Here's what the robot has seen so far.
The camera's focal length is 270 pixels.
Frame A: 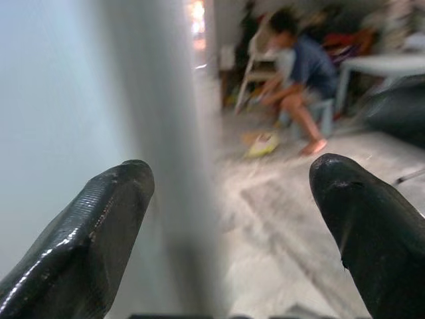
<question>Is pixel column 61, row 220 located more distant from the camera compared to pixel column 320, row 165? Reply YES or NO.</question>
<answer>NO</answer>
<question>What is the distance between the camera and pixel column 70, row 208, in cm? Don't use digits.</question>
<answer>seven centimetres</answer>
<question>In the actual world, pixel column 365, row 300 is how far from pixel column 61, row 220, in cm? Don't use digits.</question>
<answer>eight centimetres</answer>
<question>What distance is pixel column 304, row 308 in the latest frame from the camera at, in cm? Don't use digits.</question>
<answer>eighty-eight centimetres</answer>
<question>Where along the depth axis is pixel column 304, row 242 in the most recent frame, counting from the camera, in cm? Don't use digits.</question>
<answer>one hundred ten centimetres</answer>
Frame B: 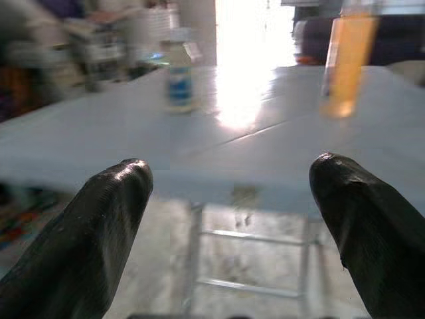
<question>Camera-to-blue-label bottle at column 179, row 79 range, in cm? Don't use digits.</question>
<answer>forty-five centimetres</answer>
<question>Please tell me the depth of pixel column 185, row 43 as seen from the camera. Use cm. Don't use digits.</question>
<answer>forty-three centimetres</answer>
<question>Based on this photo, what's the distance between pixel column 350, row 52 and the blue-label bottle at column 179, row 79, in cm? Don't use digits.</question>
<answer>twenty-seven centimetres</answer>
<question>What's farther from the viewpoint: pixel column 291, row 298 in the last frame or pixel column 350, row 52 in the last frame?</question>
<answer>pixel column 291, row 298 in the last frame</answer>
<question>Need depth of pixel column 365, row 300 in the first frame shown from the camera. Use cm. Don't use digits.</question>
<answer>seven centimetres</answer>
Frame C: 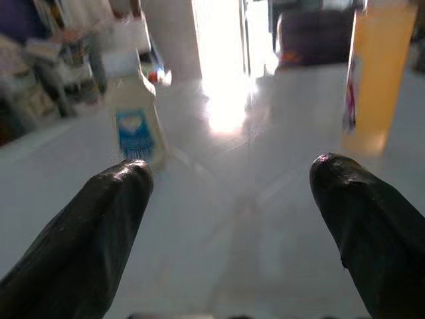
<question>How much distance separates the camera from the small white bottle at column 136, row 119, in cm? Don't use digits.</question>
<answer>twenty-nine centimetres</answer>
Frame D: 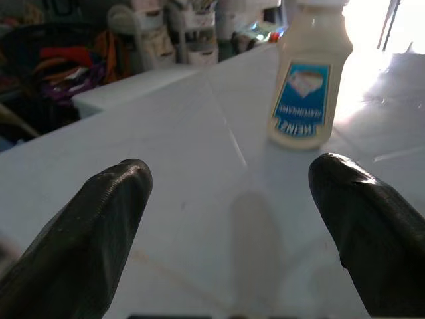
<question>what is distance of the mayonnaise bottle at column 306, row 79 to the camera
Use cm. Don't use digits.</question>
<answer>twenty-one centimetres</answer>
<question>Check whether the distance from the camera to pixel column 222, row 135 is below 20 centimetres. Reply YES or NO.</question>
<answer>NO</answer>
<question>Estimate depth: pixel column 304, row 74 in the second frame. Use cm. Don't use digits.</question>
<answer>seventy-nine centimetres</answer>
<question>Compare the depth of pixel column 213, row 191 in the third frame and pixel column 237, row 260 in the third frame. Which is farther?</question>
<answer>pixel column 213, row 191 in the third frame</answer>
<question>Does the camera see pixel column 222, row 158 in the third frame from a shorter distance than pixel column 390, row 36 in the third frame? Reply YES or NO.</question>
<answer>NO</answer>
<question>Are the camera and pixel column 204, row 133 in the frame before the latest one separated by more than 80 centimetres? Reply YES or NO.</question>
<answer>NO</answer>
